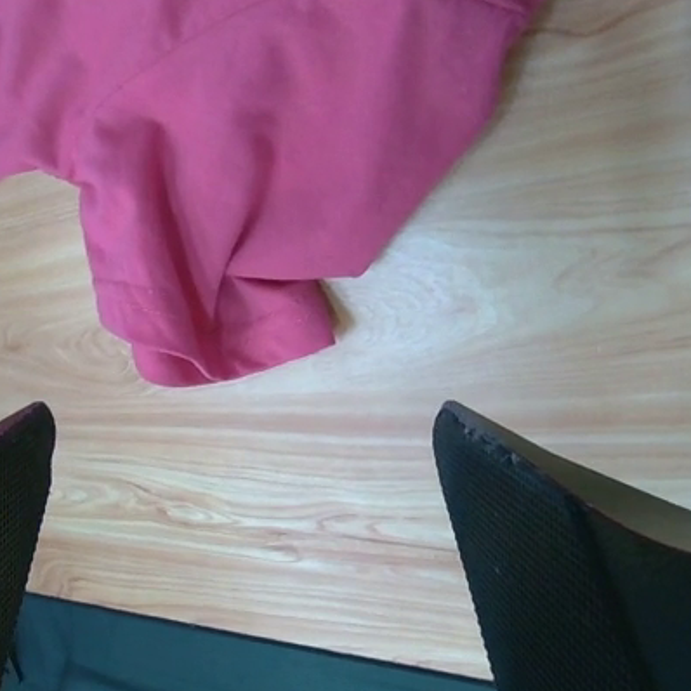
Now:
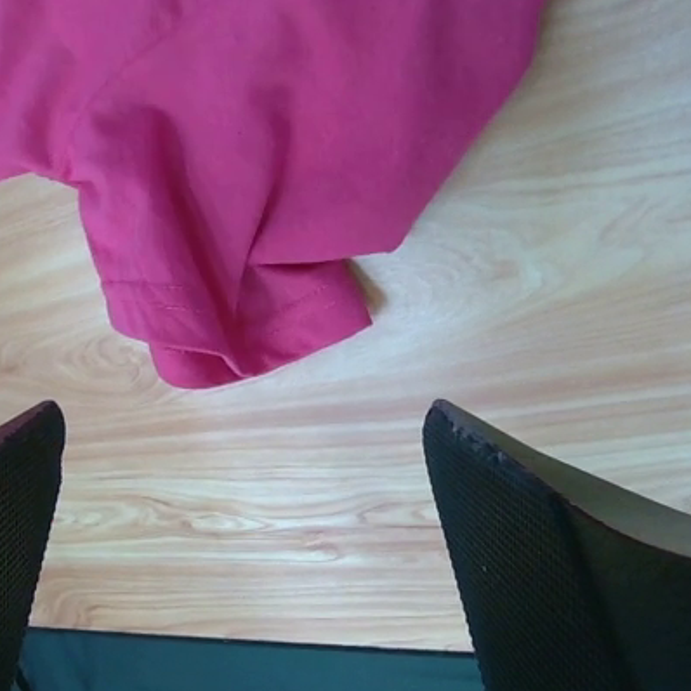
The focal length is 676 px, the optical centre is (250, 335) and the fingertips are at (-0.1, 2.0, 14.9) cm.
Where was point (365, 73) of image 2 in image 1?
[342, 107]
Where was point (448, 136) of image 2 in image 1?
[412, 175]
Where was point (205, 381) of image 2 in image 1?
[181, 381]
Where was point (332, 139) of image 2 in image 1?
[309, 166]
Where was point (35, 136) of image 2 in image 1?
[45, 137]
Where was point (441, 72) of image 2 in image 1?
[407, 114]
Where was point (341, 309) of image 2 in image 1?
[309, 326]
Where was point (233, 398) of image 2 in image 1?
[210, 398]
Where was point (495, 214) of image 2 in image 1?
[457, 251]
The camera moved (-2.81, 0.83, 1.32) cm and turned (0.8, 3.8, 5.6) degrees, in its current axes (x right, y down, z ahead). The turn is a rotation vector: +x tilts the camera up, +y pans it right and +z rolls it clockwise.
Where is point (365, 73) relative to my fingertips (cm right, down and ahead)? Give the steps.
In image 1: (342, 107)
Lens distortion: small
Corrected for the turn = (342, 107) rotated by (-0.8, -3.8, -5.6) degrees = (274, 113)
Shift in x = 274 - 365 = -91 px
Pixels from centre = 274 - 250 = 24 px
Depth = (focal length * move right - pixels from centre * move ahead) / shift = (676 * (-2.81) - 24 * 1.32) / (-91) = (-1899.56 - 31.68) / (-91) = -1931.24 / (-91) = 21.2 cm
Right of the camera = (x - centre x) * depth / focal length = (365 - 250) * 21.2 / 676 = 3.6 cm
Down from the camera = (y - centre y) * depth / focal length = (73 - 335) * 21.2 / 676 = -8.2 cm
From the fingertips = (right, down, depth) - fingertips = (3.6, -8.2, 21.2) - (-0.1, 2.0, 14.9) = (3.7, -10.2, 6.3) cm
Between the fingers? no
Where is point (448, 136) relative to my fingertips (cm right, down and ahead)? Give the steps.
In image 1: (412, 175)
Lens distortion: small
Corrected for the turn = (412, 175) rotated by (-0.8, -3.8, -5.6) degrees = (349, 174)
Shift in x = 349 - 448 = -99 px
Pixels from centre = 349 - 250 = 99 px
Depth = (focal length * move right - pixels from centre * move ahead) / shift = (676 * (-2.81) - 99 * 1.32) / (-99) = (-1899.56 - 130.68) / (-99) = -2030.24 / (-99) = 20.5 cm
Right of the camera = (x - centre x) * depth / focal length = (448 - 250) * 20.5 / 676 = 6.0 cm
Down from the camera = (y - centre y) * depth / focal length = (136 - 335) * 20.5 / 676 = -6.0 cm
From the fingertips = (right, down, depth) - fingertips = (6.0, -6.0, 20.5) - (-0.1, 2.0, 14.9) = (6.1, -8.0, 5.6) cm
Between the fingers? no
